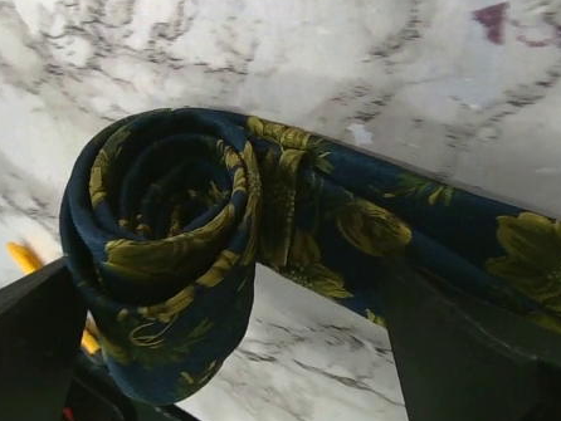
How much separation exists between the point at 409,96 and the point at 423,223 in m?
0.035

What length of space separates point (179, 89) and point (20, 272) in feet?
0.761

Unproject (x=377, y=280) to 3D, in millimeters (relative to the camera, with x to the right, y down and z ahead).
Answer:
(29, 21, 148)

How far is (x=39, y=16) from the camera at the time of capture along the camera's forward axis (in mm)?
215

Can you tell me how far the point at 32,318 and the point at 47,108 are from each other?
0.537ft

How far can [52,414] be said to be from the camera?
0.119m

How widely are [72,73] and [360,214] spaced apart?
0.499 ft

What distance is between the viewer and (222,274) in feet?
0.399

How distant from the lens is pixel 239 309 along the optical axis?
0.456ft

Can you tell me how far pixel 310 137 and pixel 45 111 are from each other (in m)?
0.158

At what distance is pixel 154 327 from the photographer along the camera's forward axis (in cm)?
11.6

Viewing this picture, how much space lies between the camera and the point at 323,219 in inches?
5.93

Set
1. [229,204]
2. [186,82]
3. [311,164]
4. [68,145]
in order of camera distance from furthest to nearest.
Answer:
[68,145]
[186,82]
[311,164]
[229,204]

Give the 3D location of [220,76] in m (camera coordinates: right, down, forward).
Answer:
(-0.021, -0.046, 0.168)

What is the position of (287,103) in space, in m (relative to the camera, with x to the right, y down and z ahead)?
(0.002, -0.034, 0.157)

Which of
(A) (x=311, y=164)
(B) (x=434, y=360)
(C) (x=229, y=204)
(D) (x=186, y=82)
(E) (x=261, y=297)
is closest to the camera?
(B) (x=434, y=360)

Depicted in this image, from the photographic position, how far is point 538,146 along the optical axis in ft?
0.393

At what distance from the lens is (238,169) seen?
0.142 metres

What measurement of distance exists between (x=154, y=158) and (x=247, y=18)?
5.3 centimetres

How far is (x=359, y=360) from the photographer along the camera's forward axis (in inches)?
7.14

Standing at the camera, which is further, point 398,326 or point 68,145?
point 68,145

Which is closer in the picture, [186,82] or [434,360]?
[434,360]
